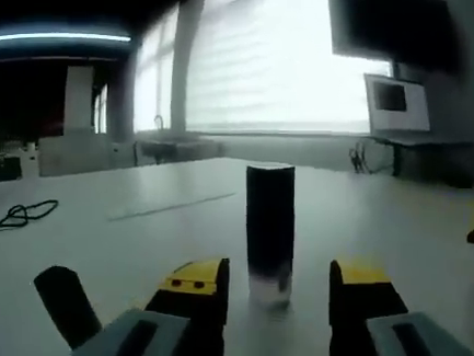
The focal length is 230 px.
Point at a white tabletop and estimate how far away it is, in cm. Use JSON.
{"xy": [129, 238], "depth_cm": 28.4}
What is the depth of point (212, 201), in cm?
48.9
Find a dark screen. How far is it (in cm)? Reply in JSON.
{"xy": [391, 22], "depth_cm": 68.2}
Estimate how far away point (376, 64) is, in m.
1.023
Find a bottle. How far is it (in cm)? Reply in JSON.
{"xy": [269, 233], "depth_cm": 16.4}
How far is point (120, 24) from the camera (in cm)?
261.6
